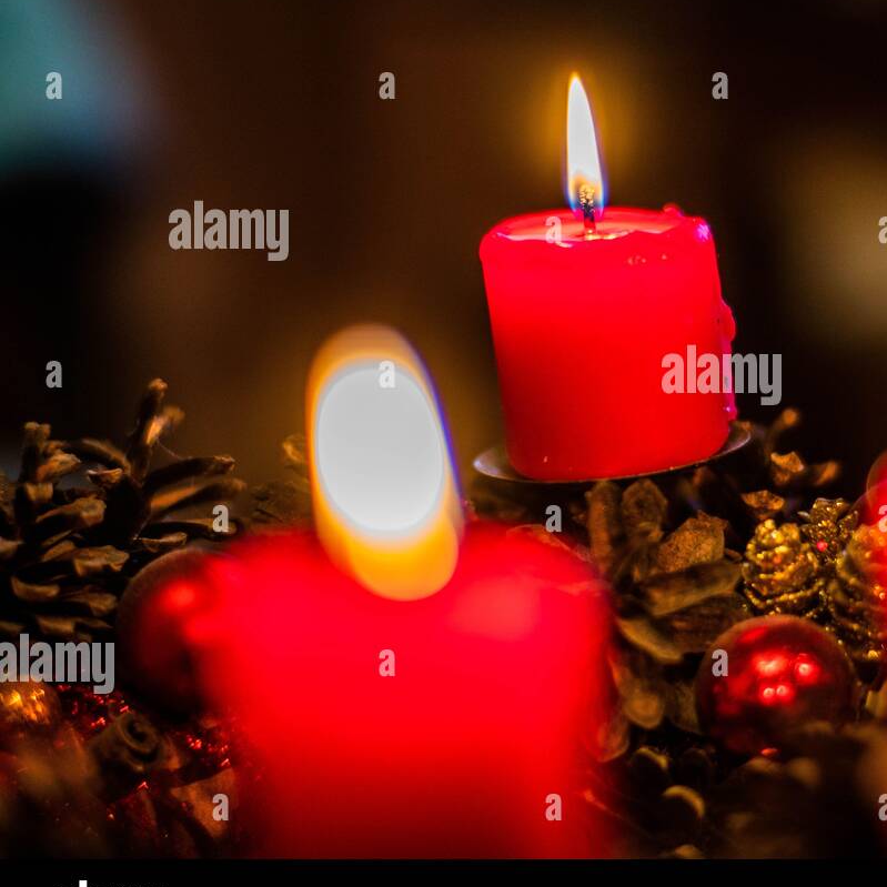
<question>Tell me the distance from the viewpoint to the red bauble ornament at x=167, y=627. I need it in inches. Number only.</question>
<answer>18.7</answer>
<question>In actual size, not how it looks in the picture, is the red bauble ornament at x=167, y=627 or the small candle plate bigger?</question>
<answer>small candle plate</answer>
